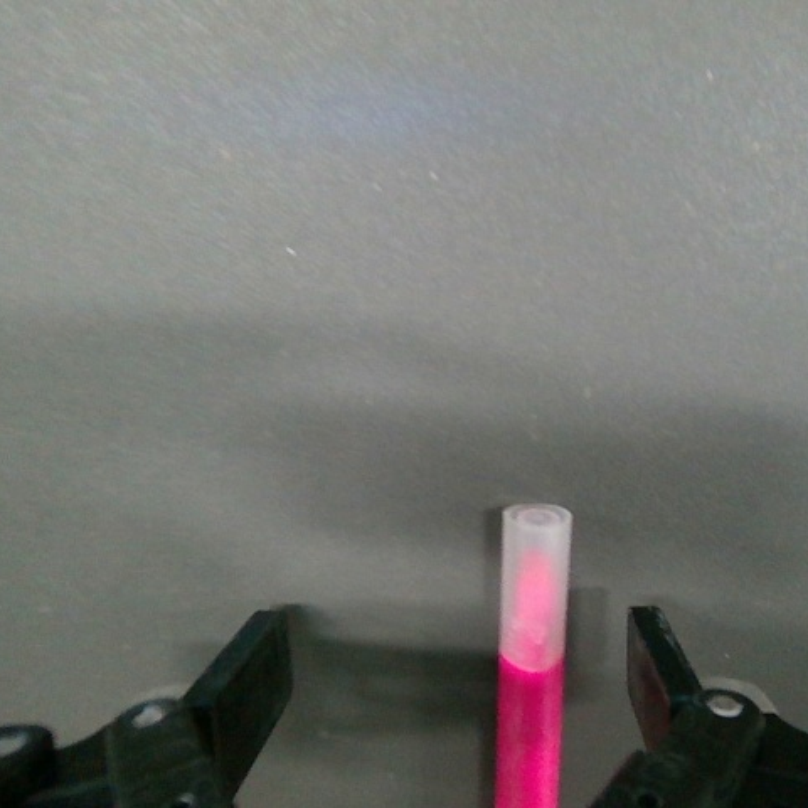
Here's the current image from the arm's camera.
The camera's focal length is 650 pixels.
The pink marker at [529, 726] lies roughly 0.9 inches from the fingertips.
